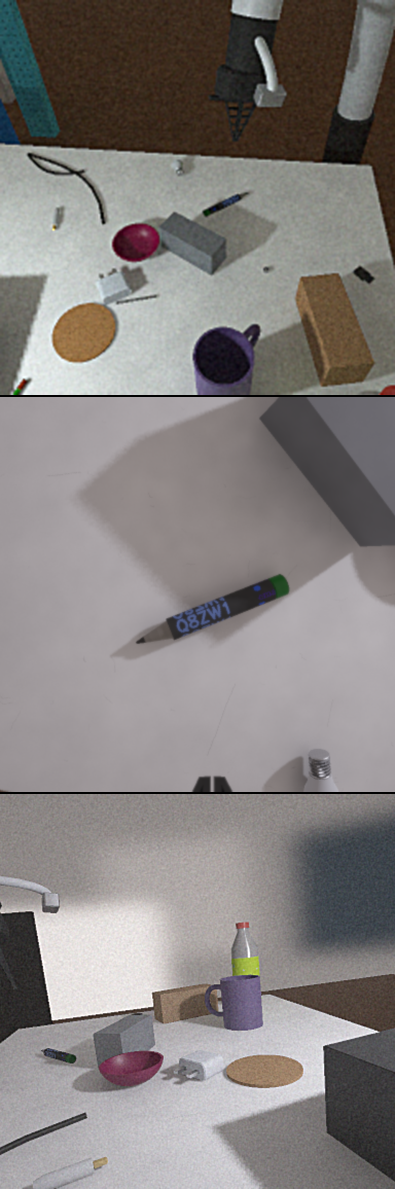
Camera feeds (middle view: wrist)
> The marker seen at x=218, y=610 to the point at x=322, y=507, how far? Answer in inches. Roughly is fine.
4 in
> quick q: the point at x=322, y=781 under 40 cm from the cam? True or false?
True
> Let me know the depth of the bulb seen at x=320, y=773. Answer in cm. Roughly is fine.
25 cm
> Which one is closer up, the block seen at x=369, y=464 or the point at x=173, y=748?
The block seen at x=369, y=464
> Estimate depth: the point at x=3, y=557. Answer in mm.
219 mm
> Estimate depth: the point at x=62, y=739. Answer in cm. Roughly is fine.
23 cm
